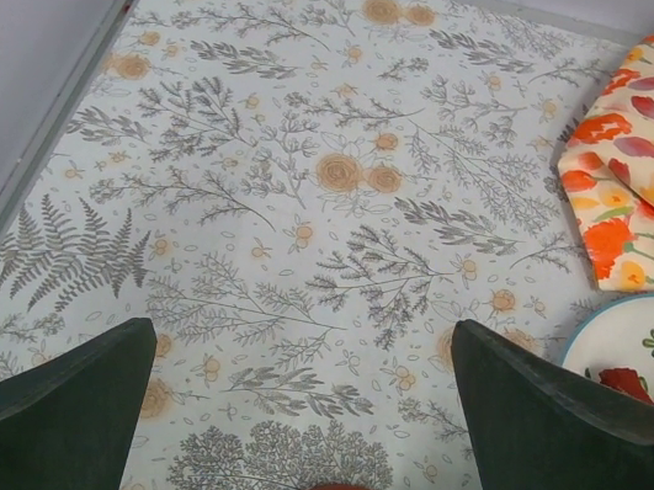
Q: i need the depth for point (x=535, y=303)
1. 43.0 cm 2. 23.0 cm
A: 1. 43.0 cm
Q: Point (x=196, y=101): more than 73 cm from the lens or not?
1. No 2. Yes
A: 1. No
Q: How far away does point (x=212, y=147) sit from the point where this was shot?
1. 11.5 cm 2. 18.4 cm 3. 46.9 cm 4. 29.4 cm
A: 3. 46.9 cm
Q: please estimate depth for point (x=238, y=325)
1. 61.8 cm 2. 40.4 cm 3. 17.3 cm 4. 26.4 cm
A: 2. 40.4 cm
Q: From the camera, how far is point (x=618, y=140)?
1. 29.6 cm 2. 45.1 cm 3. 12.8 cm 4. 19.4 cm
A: 2. 45.1 cm
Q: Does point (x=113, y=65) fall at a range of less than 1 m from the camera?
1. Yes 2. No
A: 1. Yes
